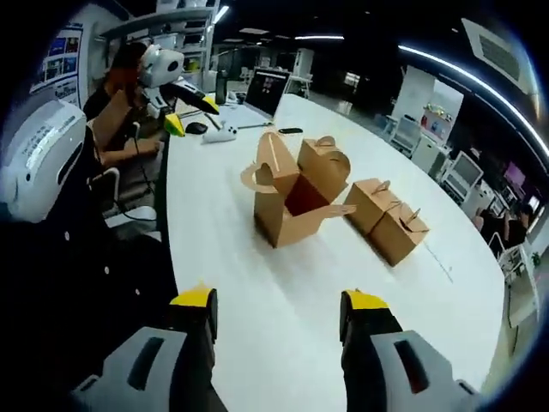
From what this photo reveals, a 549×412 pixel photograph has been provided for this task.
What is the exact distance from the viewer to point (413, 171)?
0.736 metres

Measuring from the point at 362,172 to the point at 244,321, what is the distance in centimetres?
58.0

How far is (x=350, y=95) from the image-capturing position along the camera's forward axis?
425.4cm

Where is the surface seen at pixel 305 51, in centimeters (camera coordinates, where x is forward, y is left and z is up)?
(390.9, -81.0, 462.9)

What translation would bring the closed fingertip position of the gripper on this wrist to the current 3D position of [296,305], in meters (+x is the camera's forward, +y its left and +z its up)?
(0.122, -0.016, -0.099)

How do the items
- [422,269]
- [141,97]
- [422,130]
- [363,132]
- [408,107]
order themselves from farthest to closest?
[408,107], [422,130], [363,132], [422,269], [141,97]

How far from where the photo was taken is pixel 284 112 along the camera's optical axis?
3.154 ft

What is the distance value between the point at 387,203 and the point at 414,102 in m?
5.089

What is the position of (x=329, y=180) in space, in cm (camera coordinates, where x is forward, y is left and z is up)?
(31.0, -9.0, 4.6)

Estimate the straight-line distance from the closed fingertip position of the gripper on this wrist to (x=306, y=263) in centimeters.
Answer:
18.9

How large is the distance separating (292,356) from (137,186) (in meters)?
0.982

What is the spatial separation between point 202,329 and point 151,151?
3.130ft

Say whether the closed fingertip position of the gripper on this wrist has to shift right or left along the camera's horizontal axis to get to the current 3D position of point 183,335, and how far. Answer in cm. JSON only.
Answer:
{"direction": "left", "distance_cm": 5.1}

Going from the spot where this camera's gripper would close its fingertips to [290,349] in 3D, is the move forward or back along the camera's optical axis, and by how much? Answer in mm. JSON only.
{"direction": "forward", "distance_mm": 70}

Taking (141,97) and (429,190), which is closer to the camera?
(141,97)

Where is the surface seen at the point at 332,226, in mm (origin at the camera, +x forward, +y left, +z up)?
(379, -116, -43)

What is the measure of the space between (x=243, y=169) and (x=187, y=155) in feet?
0.644

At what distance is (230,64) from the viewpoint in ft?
13.555

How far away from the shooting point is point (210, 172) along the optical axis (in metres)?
0.451

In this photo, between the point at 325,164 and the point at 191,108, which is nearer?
the point at 325,164

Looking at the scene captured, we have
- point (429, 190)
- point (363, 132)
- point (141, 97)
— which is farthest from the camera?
point (363, 132)

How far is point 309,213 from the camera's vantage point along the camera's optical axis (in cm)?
27.7

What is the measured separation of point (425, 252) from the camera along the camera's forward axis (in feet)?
1.177

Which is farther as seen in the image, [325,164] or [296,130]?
[296,130]

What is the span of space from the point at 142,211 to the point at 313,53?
19.710 ft

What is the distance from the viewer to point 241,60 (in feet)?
13.426

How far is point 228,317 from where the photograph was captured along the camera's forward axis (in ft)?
0.725
